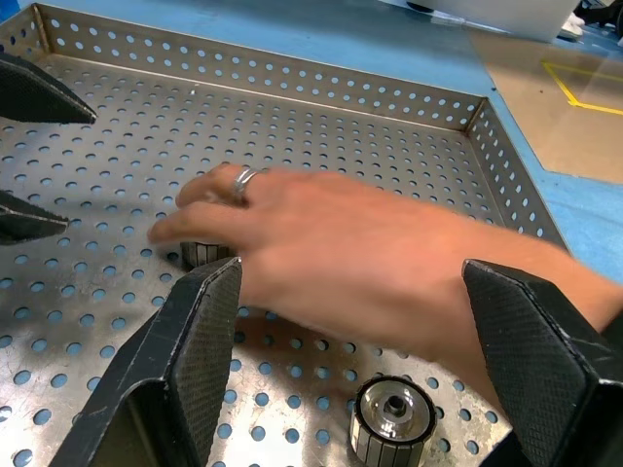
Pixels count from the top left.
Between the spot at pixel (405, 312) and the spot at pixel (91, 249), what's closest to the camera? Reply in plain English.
The spot at pixel (405, 312) is closer.

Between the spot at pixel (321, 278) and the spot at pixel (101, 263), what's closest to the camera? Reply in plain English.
The spot at pixel (321, 278) is closer.

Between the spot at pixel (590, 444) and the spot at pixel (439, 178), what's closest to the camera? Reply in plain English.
The spot at pixel (590, 444) is closer.

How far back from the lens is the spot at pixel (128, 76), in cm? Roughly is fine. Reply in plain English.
It's about 34 centimeters away.

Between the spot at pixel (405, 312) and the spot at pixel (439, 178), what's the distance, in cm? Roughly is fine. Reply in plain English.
The distance is about 23 centimeters.

